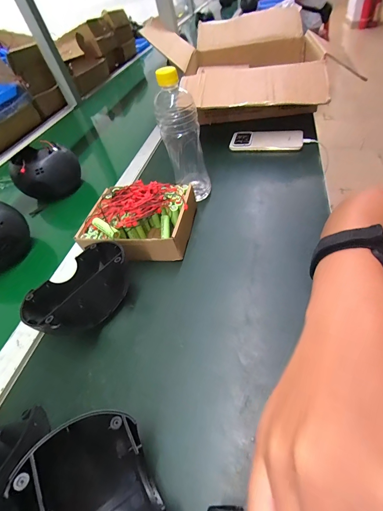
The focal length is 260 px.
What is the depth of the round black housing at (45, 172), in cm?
58.0
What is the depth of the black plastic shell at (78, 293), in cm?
35.1
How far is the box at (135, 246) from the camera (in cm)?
44.1
